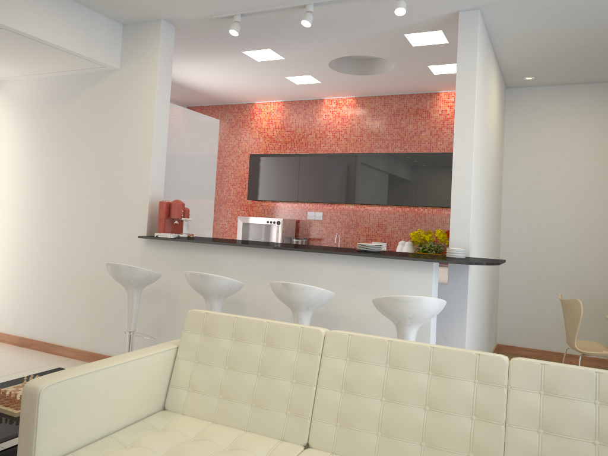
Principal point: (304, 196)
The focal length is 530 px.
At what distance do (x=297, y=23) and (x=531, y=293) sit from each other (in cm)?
408

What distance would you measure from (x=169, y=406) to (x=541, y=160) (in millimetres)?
5222

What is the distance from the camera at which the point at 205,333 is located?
2.65 meters

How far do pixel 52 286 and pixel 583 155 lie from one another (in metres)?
5.89

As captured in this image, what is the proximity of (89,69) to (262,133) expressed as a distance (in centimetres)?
320

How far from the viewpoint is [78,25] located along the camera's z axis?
4.54m

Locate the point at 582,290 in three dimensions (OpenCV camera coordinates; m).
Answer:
(3.14, 1.06, 5.93)

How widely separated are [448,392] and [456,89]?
277 cm

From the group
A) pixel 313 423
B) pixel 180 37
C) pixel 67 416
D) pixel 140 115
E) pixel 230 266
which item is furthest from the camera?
pixel 180 37

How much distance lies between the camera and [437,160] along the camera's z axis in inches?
251

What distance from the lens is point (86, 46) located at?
4631 millimetres

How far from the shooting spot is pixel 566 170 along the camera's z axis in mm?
6081

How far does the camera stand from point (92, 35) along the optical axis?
185 inches

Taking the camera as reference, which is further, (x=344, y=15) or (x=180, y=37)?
(x=180, y=37)

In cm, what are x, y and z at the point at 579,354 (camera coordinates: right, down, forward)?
(309, 176, 590)

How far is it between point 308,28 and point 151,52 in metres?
1.46

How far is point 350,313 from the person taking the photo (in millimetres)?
3827

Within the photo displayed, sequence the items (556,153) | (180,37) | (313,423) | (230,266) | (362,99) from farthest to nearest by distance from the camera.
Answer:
(362,99)
(556,153)
(180,37)
(230,266)
(313,423)

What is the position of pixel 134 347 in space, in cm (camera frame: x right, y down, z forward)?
(-151, 134, 468)

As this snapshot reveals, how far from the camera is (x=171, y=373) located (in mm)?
2646

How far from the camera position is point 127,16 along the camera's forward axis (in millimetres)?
4789

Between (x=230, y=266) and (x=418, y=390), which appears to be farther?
(x=230, y=266)

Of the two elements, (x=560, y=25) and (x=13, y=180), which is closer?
(x=560, y=25)
